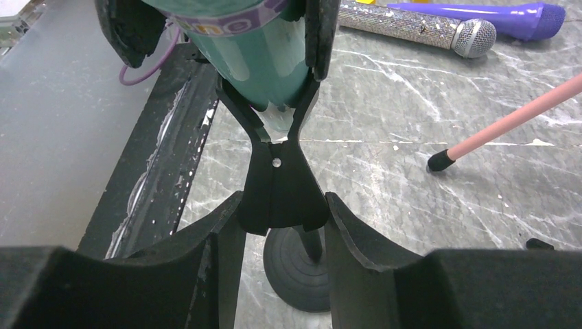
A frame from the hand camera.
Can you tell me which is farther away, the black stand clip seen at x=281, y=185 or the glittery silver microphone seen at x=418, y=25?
The glittery silver microphone.

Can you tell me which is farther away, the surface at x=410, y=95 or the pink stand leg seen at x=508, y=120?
The surface at x=410, y=95.

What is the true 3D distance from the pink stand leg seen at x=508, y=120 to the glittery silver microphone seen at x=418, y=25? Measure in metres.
0.222 metres.

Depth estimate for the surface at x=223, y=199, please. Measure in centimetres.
36.5 centimetres.

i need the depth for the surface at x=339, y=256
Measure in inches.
3.9 inches.

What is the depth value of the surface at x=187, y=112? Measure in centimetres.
44.7 centimetres.

